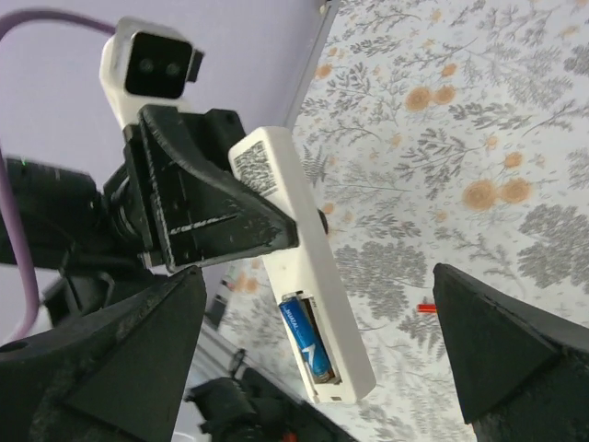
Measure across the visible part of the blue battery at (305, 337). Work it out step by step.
True size ≈ 4.7 cm
Edges: (287, 299), (327, 380)
Size in pixels = √((327 − 287)² + (380 − 299)²) = 90 px
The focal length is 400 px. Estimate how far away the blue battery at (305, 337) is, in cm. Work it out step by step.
Depth = focal length × true size ÷ size in pixels = 400 × 4.7 ÷ 90 = 20.9 cm
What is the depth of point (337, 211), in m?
0.614
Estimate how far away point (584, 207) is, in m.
0.405
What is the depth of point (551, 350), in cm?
7.3
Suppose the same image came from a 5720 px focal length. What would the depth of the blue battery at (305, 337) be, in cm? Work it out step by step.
Depth = focal length × true size ÷ size in pixels = 5720 × 4.7 ÷ 90 = 298.7 cm
